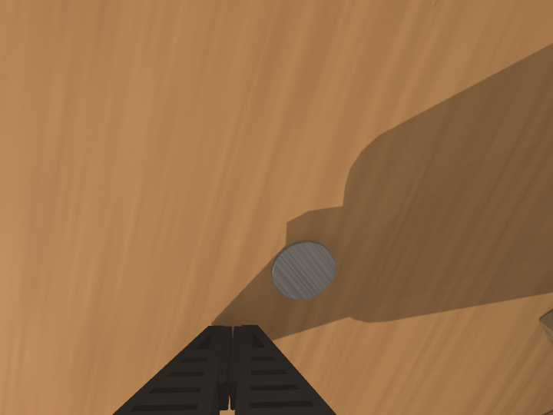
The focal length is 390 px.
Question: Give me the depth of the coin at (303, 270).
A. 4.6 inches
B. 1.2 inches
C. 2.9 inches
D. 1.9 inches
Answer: A

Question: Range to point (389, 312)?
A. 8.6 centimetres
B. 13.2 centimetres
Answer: B

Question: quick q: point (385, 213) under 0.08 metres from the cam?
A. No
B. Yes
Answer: A

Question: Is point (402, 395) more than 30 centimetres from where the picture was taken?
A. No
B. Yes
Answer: A

